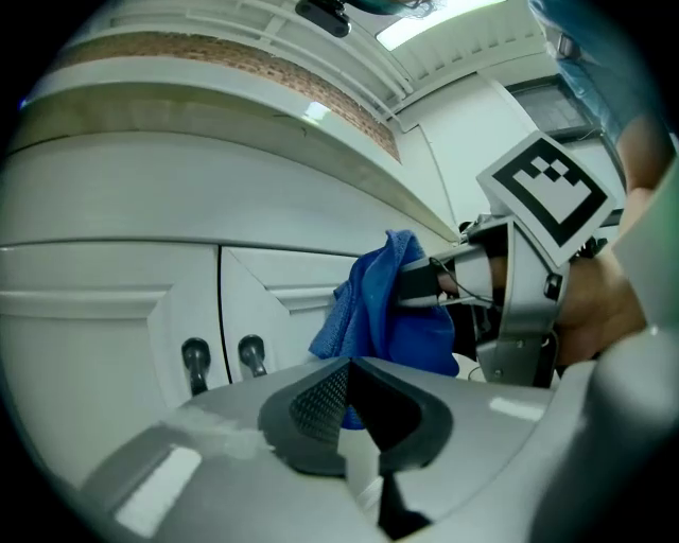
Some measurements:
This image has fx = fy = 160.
The cloth at (387, 319) appears at a camera distance of 115 mm.
Relative to the camera, point (247, 293) sits at a depth of 99 mm.
Looking at point (462, 207) and point (196, 282), the camera sits closer to point (196, 282).
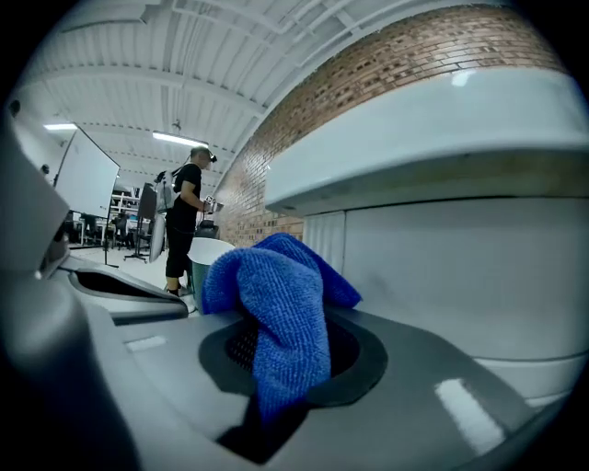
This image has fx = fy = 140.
Point (287, 189) appears at a camera distance of 98 mm.
Relative to the camera, point (232, 223) sits at a depth of 2095 mm.
Looking at point (266, 290) and point (375, 294), the camera sits closer to point (266, 290).
